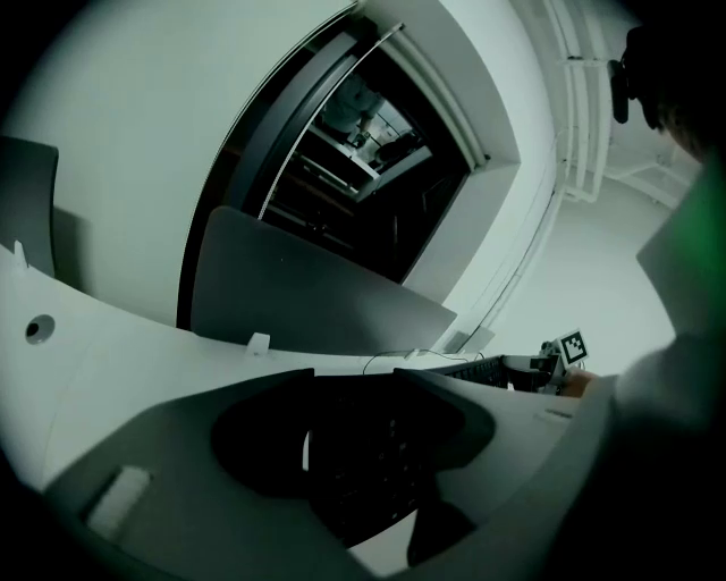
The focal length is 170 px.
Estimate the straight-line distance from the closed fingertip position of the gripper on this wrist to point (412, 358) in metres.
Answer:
0.61

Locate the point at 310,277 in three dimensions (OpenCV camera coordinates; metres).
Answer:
(-0.088, -0.019, 0.287)

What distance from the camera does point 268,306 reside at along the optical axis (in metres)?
0.28

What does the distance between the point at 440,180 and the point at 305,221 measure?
79.1 centimetres

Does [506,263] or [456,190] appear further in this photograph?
[506,263]

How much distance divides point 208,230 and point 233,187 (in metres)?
0.27

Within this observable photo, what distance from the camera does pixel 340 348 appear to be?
437mm

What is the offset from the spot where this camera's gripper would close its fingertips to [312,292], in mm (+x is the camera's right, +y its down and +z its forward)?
(-98, -47, 195)

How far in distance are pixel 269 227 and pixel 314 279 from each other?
114mm

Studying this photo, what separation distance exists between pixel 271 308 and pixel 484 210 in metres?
0.88

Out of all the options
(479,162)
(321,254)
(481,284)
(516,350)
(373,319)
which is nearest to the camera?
(321,254)

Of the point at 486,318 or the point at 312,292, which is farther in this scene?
the point at 486,318

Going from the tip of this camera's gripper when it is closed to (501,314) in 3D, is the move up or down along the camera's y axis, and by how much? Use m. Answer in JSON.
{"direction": "down", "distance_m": 0.195}

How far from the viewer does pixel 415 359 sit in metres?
0.68

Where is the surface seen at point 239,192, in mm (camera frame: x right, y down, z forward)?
(-310, -246, 348)

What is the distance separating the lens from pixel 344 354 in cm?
45.9

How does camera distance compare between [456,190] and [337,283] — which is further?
[456,190]

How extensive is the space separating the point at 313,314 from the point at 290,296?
0.07 meters

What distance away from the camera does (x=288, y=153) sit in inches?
13.53

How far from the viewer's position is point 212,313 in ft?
0.77

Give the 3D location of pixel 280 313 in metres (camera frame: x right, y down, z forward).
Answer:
(-0.150, 0.047, 0.298)

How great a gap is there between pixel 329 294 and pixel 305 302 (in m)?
0.05

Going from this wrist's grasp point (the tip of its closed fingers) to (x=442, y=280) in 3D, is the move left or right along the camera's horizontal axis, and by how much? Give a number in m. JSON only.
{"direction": "right", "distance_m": 0.354}

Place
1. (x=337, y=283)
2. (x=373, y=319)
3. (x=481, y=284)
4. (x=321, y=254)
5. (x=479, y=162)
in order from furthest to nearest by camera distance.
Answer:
(x=481, y=284), (x=479, y=162), (x=373, y=319), (x=337, y=283), (x=321, y=254)

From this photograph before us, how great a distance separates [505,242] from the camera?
79.2 cm

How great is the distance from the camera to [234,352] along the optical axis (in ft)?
0.93

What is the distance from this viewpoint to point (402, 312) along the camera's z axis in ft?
1.51
